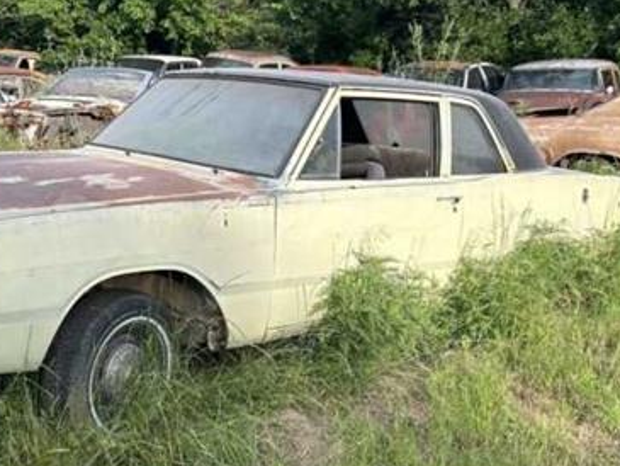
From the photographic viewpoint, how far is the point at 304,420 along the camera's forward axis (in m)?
3.96

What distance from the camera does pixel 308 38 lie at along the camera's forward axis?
926 inches

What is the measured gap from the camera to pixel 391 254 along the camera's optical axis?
4.56 metres

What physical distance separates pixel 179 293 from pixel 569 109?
33.2ft

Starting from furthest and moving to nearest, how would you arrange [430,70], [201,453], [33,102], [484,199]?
[430,70] → [33,102] → [484,199] → [201,453]

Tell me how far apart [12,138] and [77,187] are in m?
5.40

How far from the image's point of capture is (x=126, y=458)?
333 centimetres

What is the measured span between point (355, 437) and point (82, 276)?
4.33 feet

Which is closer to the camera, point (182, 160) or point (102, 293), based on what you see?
point (102, 293)

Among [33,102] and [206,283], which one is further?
[33,102]

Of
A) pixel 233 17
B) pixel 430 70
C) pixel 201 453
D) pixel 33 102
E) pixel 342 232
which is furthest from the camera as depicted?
pixel 233 17

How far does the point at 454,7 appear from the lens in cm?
2134

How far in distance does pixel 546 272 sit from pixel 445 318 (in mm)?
768

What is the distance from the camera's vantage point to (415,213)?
15.3 ft

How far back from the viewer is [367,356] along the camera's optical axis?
4.28 meters

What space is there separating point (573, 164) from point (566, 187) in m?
3.46

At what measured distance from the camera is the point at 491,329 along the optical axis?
486 cm

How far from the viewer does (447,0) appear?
70.2 feet

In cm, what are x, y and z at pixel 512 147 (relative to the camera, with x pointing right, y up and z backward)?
(118, 50, -537)

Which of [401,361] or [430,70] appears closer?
[401,361]

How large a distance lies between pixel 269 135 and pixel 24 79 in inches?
543

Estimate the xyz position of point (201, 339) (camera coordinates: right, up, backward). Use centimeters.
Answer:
(-48, -47, -391)

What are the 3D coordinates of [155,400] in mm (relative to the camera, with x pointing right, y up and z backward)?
(-616, -668, -3529)
